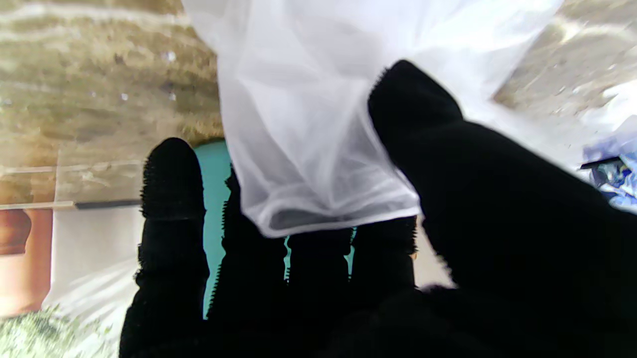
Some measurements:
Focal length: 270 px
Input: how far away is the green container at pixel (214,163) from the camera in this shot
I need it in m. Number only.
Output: 0.207
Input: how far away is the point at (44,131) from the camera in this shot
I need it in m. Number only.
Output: 0.170
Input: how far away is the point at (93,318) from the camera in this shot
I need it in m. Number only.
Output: 0.429
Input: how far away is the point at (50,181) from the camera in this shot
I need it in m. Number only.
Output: 0.278
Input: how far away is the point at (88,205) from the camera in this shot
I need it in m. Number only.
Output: 0.441
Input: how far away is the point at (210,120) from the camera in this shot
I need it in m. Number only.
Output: 0.183
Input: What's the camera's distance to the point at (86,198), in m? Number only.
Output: 0.372
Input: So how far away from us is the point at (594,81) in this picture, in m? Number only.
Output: 0.186
